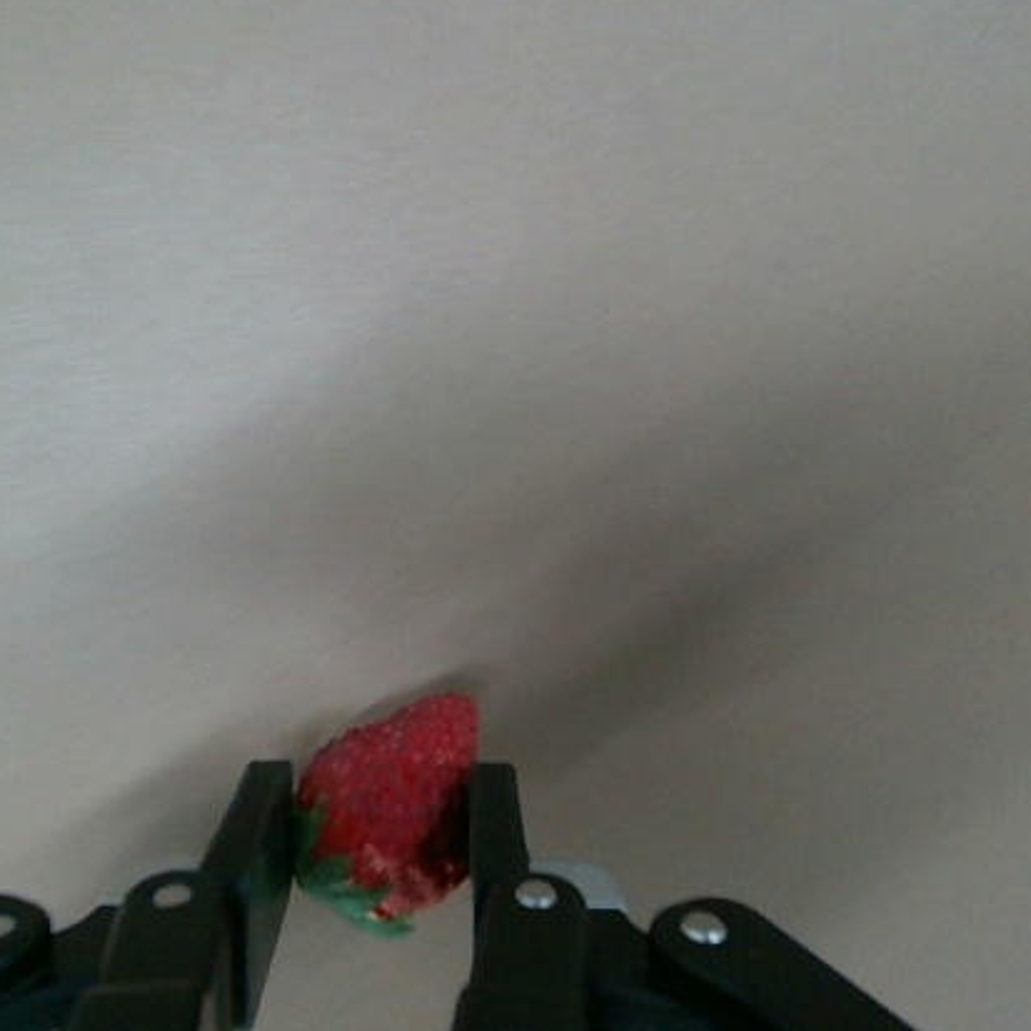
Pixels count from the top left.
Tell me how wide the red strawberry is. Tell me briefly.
Probably around 3cm.
